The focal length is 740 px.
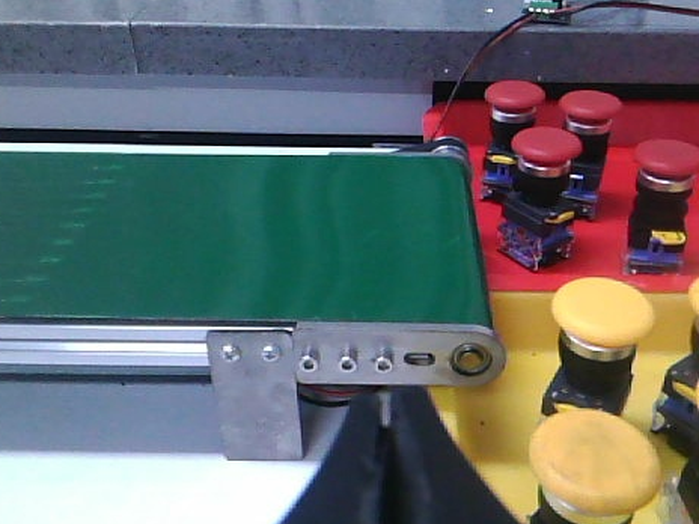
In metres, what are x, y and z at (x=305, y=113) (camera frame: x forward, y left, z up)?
(0.586, 0.035, 0.117)

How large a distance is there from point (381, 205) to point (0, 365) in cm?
17.9

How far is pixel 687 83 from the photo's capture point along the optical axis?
0.554m

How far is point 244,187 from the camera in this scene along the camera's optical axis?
382 mm

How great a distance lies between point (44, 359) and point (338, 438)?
23.3 cm

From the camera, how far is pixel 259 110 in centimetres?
58.7

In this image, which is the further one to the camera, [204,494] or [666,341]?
[666,341]

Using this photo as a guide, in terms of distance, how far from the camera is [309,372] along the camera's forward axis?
0.945 ft

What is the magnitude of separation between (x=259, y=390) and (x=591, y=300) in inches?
5.33

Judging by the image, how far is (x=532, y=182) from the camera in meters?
0.413

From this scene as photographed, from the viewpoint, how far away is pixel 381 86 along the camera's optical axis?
56.7 cm

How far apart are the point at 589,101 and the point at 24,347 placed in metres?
0.342

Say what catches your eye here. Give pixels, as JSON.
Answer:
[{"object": "yellow tray", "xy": [508, 339]}]

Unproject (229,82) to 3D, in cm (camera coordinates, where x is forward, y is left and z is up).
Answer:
(57.1, 9.1, 13.8)

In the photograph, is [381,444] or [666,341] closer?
[381,444]

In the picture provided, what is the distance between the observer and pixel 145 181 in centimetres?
38.9

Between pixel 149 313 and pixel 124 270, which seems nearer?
pixel 149 313

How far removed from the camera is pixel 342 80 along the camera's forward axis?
0.563 m
